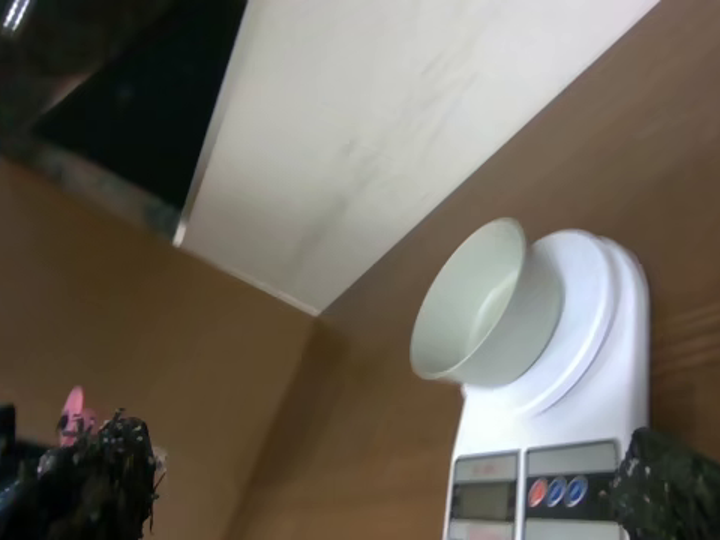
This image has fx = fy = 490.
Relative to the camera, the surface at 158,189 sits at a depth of 1.145 m.
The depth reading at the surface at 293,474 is 0.735 m.
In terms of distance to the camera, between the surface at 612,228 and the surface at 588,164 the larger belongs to the surface at 588,164.
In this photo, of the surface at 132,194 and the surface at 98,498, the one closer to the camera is the surface at 98,498.
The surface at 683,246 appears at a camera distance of 0.287 m.
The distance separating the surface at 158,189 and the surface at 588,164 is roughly 0.980 m.
